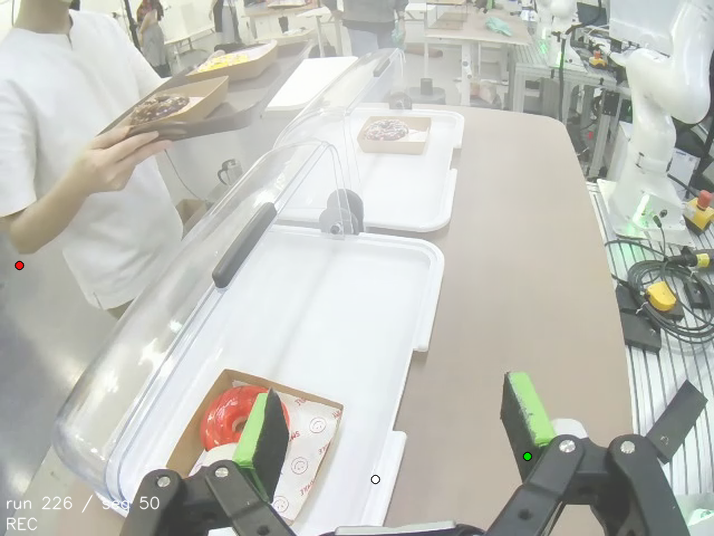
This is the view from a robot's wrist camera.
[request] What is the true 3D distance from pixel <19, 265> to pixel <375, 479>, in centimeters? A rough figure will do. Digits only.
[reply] 303
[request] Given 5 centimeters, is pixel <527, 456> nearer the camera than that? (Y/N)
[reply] N
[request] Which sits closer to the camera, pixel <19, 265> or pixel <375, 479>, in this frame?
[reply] pixel <375, 479>
